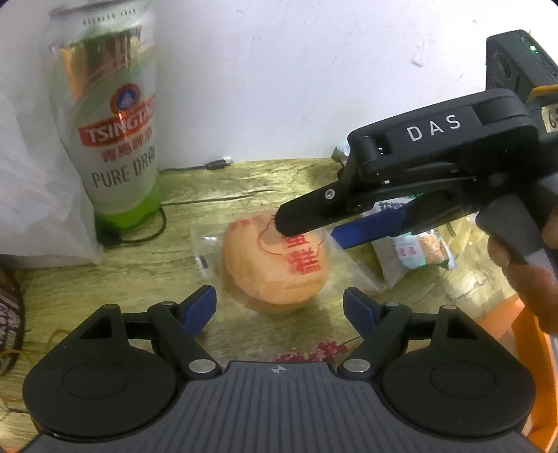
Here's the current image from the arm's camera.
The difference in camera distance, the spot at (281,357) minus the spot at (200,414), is 5 inches.
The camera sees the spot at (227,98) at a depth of 7 inches.
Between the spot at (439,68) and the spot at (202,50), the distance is 10 inches.
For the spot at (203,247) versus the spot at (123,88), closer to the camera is the spot at (123,88).
